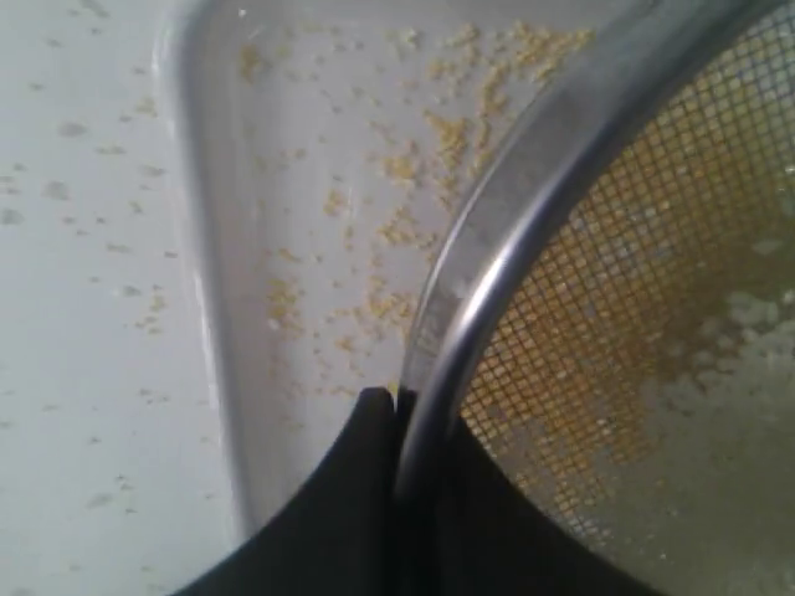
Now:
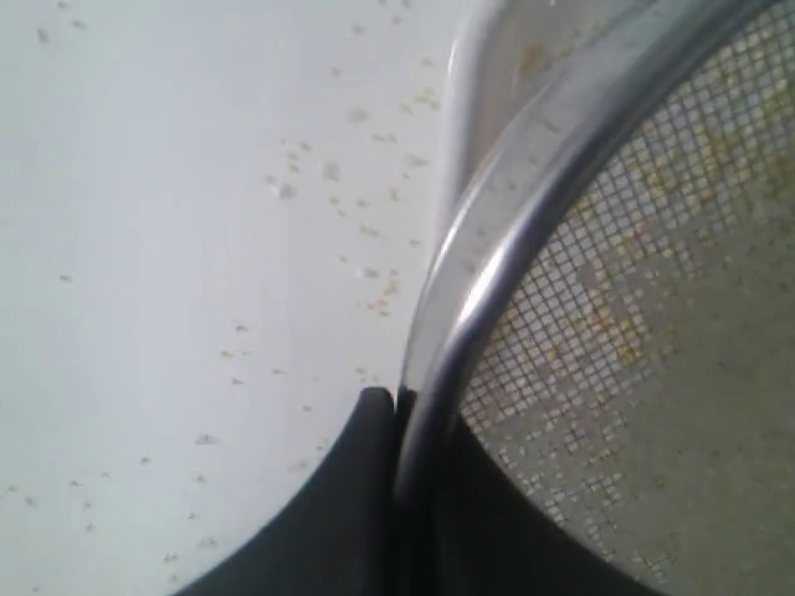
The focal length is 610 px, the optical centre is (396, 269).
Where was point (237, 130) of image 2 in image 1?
out of view
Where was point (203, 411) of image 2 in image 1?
out of view
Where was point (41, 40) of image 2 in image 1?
out of view
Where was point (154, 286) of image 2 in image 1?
out of view
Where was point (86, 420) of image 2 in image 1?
out of view
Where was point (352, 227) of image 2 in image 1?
[96, 247]
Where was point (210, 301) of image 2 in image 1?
out of view
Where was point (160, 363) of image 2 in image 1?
out of view
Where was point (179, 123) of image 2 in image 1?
out of view
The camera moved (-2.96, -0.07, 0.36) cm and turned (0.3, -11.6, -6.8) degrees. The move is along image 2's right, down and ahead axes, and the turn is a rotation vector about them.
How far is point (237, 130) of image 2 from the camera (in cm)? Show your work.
Match in image 1: out of view, so can't triangulate
Estimated depth ≈ 15.3 cm
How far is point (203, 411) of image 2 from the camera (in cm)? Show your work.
Match in image 1: out of view, so can't triangulate
Estimated depth ≈ 17.7 cm
